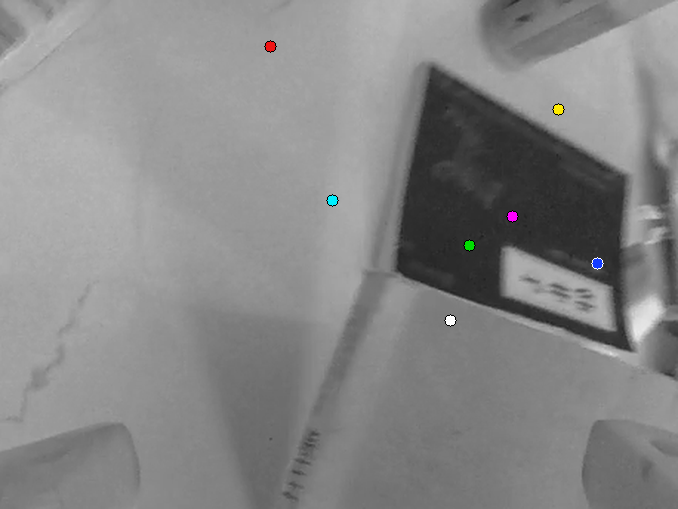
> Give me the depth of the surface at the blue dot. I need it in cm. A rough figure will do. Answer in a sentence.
The camera depth at the surface at the blue dot is 38 centimeters.
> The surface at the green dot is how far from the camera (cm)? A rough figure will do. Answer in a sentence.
Measured from the camera, the surface at the green dot is 32 centimeters away.
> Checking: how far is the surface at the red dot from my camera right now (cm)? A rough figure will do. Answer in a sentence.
From the look of it, the surface at the red dot is 29 centimeters from the camera.
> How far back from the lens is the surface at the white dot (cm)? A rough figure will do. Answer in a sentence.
Looking through the camera, the surface at the white dot is about 12 centimeters away.
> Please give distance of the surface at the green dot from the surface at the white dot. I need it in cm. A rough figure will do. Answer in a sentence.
The segment joining the surface at the green dot and the surface at the white dot has a length of 21 centimeters.
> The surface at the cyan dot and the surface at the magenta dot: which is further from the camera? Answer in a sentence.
Of the pair the surface at the cyan dot and the surface at the magenta dot, the one farther out is the surface at the magenta dot.
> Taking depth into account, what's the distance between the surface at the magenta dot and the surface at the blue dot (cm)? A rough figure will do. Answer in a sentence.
The straight-line distance between the surface at the magenta dot and the surface at the blue dot is 8 centimeters.
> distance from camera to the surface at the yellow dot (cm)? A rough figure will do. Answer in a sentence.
Looking through the camera, the surface at the yellow dot is about 39 centimeters away.
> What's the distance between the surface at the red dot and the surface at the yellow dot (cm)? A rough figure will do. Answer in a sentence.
The real-world distance between the surface at the red dot and the surface at the yellow dot is approximately 21 centimeters.
